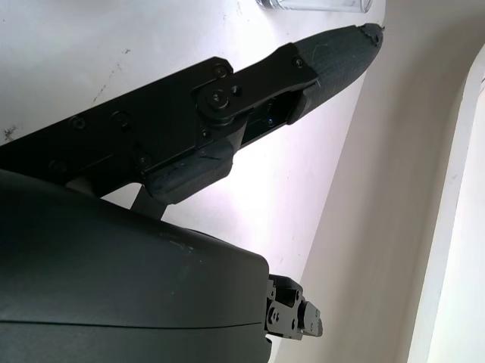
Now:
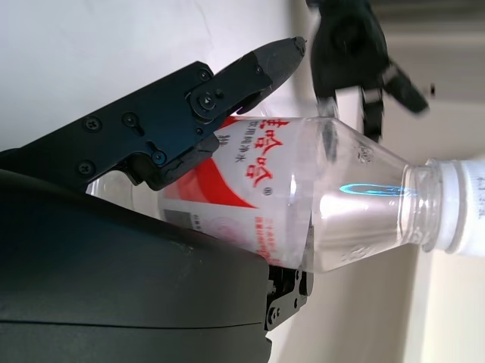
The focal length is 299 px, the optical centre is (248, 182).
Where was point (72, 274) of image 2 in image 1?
on the gripper
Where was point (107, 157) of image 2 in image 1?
on the gripper
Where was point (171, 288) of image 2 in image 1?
on the gripper
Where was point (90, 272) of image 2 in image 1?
on the gripper
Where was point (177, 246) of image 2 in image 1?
on the gripper
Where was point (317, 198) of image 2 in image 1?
out of view
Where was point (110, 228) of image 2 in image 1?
on the gripper
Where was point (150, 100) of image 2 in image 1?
on the gripper
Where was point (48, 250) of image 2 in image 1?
on the gripper
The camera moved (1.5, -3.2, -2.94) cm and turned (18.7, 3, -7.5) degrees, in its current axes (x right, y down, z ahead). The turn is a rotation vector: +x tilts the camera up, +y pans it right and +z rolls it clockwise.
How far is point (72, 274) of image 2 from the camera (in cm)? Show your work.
Same point in image 1: it moves with the camera, so can't triangulate
Depth ≈ 5.1 cm
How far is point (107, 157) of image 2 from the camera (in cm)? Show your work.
Same point in image 1: it moves with the camera, so can't triangulate
Depth ≈ 6.8 cm
